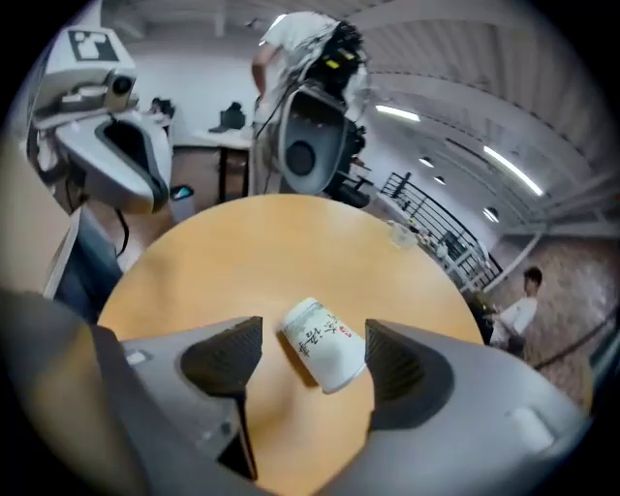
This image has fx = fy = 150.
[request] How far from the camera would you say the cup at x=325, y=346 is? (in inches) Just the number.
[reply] 5.0
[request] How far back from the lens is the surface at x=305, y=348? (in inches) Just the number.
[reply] 5.2
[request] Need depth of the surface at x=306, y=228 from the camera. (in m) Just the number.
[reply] 0.370
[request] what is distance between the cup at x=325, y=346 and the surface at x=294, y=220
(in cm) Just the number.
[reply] 30.5
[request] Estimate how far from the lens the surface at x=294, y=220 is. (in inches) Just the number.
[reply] 14.8
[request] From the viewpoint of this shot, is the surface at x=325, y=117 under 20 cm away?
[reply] Nope.
